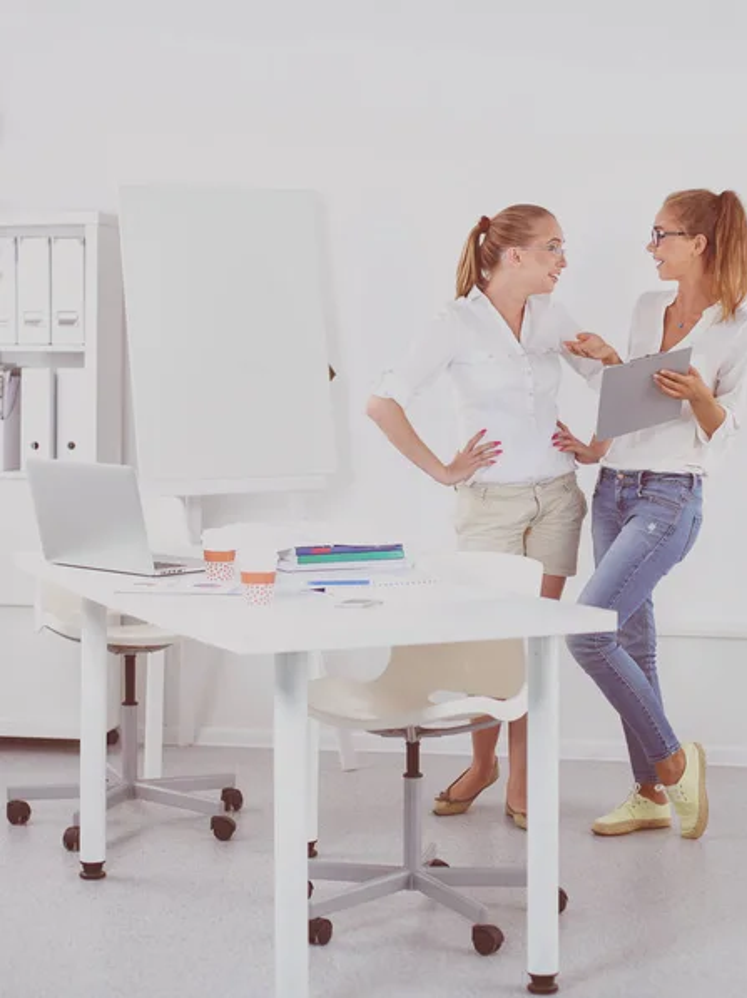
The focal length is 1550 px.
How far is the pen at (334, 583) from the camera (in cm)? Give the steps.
Edges: (307, 583), (370, 582)
True size across the line of sight ≈ 12.6 cm
Apparent size = √((370 - 307)² + (583 - 582)²) = 63 px
Distance from the camera = focal length · true size / apparent size = 1550 · 12.6 / 63 = 310.0 cm
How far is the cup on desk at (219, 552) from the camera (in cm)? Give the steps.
Edges: (219, 528), (222, 583)
True size across the line of sight ≈ 11.0 cm
Apparent size = √((222 - 219)² + (583 - 528)²) = 55 px
Distance from the camera = focal length · true size / apparent size = 1550 · 11.0 / 55 = 310.0 cm
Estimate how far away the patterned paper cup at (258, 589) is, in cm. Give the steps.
Edges: (240, 582), (275, 582)
True size across the line of sight ≈ 6.4 cm
Apparent size = 275 - 240 = 35 px
Distance from the camera = focal length · true size / apparent size = 1550 · 6.4 / 35 = 283.4 cm
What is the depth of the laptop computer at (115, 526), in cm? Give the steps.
Edges: (41, 547), (200, 559)
True size across the line of sight ≈ 33.8 cm
Apparent size = √((200 - 41)² + (559 - 547)²) = 159 px
Distance from the camera = focal length · true size / apparent size = 1550 · 33.8 / 159 = 329.5 cm
